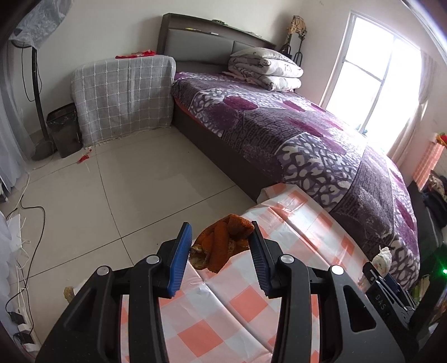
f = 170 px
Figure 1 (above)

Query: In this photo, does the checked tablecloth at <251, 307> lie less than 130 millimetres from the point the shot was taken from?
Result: No.
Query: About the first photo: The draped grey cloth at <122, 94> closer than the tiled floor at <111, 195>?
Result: No.
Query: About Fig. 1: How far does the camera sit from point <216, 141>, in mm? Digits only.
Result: 848
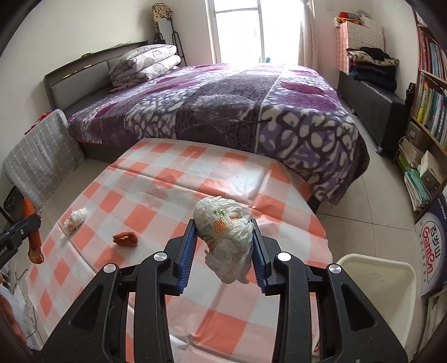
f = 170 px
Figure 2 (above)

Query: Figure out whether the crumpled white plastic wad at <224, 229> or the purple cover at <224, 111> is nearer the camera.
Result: crumpled white plastic wad
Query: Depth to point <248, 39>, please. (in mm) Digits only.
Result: 1763
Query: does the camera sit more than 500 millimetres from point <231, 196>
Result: No.
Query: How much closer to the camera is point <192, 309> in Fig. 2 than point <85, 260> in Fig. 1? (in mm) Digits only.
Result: 245
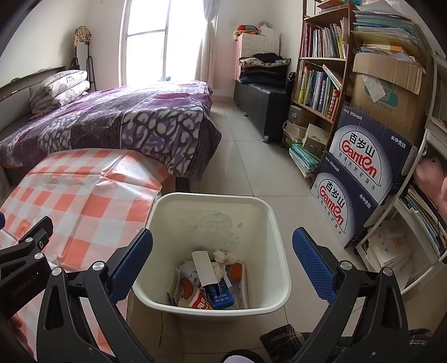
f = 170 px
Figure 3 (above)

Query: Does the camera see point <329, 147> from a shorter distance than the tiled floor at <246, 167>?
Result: Yes.
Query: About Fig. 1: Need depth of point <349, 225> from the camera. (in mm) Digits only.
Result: 433
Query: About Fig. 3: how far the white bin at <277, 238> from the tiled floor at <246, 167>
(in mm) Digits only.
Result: 687
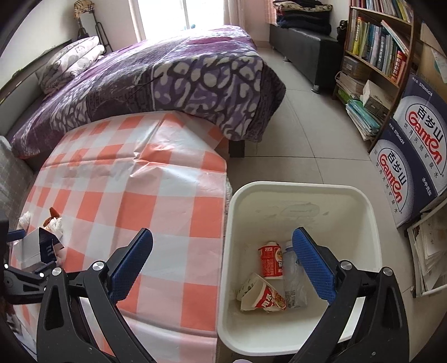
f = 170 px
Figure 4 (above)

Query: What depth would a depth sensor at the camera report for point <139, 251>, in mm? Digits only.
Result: 86
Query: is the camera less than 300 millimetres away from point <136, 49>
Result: No.
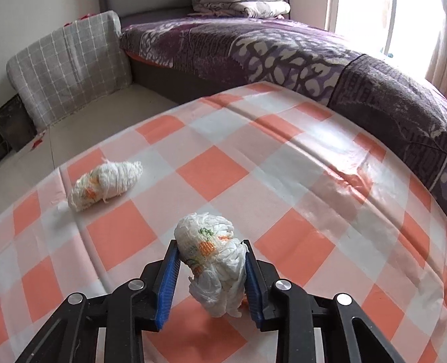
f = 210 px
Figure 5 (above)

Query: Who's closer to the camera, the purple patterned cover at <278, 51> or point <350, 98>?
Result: point <350, 98>
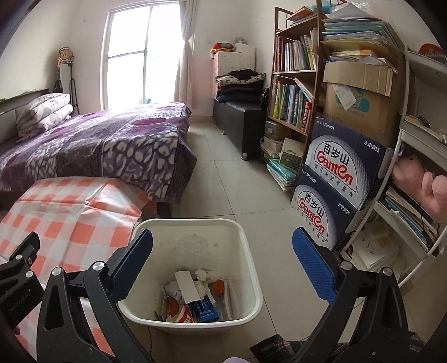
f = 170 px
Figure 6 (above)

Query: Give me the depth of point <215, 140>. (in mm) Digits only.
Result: 1683
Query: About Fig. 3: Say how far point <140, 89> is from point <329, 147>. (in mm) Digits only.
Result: 1296
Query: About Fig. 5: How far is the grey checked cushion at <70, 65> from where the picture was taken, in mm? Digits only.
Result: 727
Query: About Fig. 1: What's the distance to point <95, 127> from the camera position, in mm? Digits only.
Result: 803
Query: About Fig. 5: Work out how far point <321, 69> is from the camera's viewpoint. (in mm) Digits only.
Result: 333
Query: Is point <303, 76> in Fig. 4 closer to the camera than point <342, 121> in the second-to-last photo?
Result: No.
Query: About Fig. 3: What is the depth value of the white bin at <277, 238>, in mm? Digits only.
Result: 264
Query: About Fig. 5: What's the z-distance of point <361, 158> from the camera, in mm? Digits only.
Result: 231
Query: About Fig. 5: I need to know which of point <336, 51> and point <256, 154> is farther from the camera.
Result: point <336, 51>
